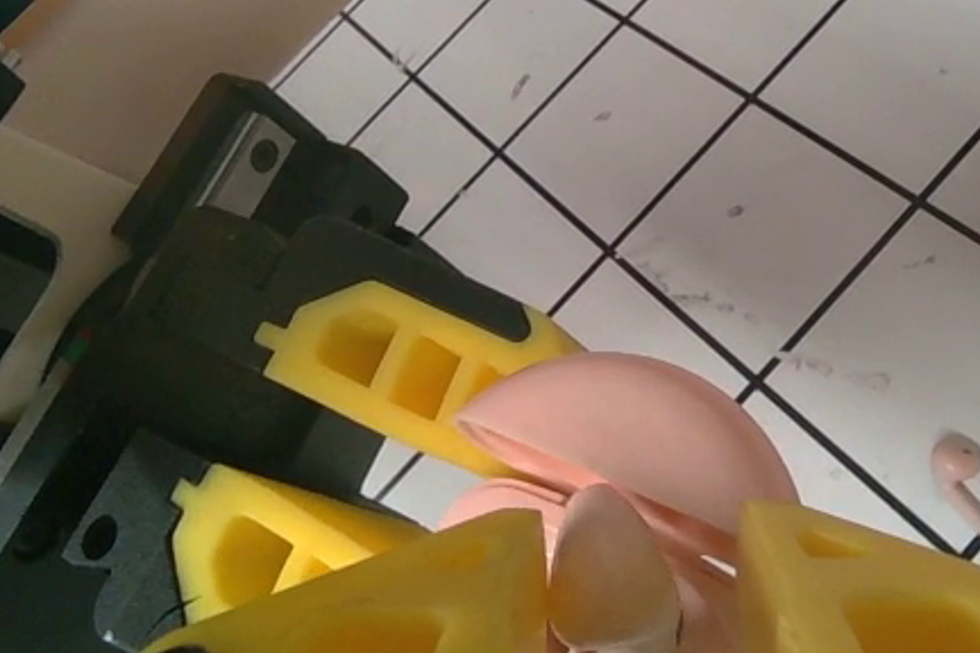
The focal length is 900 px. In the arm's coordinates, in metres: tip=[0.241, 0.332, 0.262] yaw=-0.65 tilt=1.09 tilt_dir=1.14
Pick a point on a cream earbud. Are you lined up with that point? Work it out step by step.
Cream earbud: pixel (960, 459)
Where the gripper would land if lowered straight down: (654, 559)
Error right in the image ≈ 0.021 m
Error up in the image ≈ 0.081 m
Image right, in the arm's axes = (cos(yaw), sin(yaw)) = (cos(-0.65), sin(-0.65)) = (0.796, -0.605)
Image up, in the arm's axes = (-sin(yaw), cos(yaw)) = (0.605, 0.796)
Move = error right × image right + error up × image up = 0.021 × (0.796, -0.605) + 0.081 × (0.605, 0.796) = (0.066, 0.052) m
New position = tip + move = (0.241, 0.332) + (0.066, 0.052) = (0.307, 0.384) m
Length of the move = √(0.066² + 0.052²) = 0.084 m
Lined up (within 0.02 m)? 0.084 ≥ 0.02, so no
